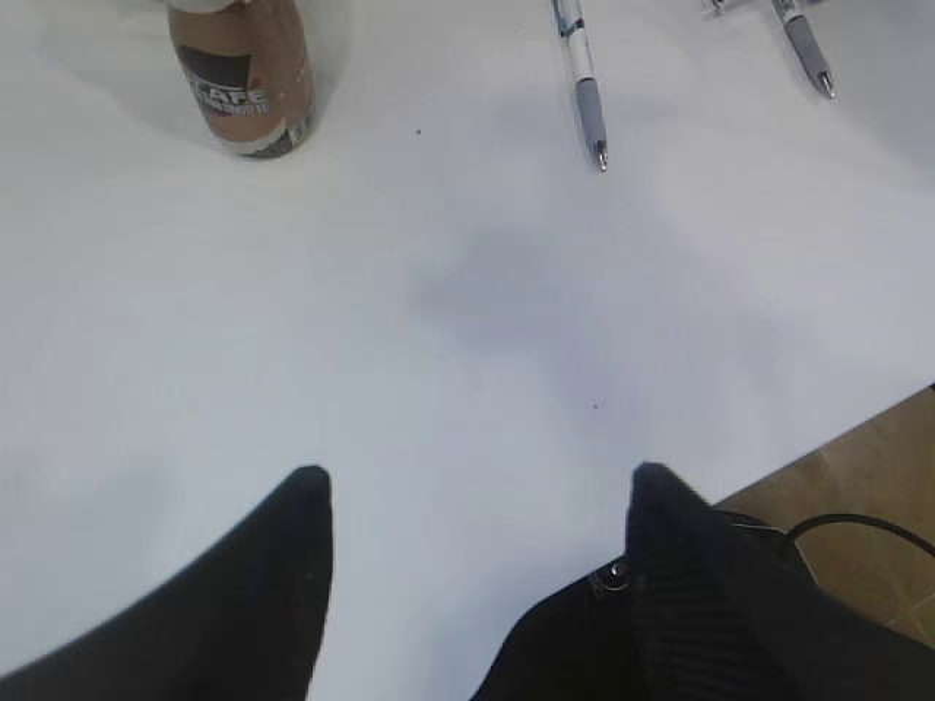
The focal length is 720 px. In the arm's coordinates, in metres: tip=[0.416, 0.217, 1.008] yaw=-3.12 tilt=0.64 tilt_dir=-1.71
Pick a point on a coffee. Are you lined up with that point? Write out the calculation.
Coffee: pixel (241, 75)
Where the gripper would land, going straight down: (416, 519)
Offset right in the image ≈ -0.085 m
Offset up in the image ≈ 0.186 m
Image right, in the arm's axes = (cos(yaw), sin(yaw)) = (cos(-3.12), sin(-3.12)) = (-1.000, -0.022)
Image up, in the arm's axes = (-sin(yaw), cos(yaw)) = (0.022, -1.000)
Move = offset right × image right + offset up × image up = -0.085 × (-1.000, -0.022) + 0.186 × (0.022, -1.000) = (0.089, -0.184) m
New position = tip + move = (0.416, 0.217) + (0.089, -0.184) = (0.505, 0.033) m
Length of the move = √(0.089² + (-0.184)²) = 0.204 m
Lined up (within 0.02 m)? 0.204 ≥ 0.02, so no
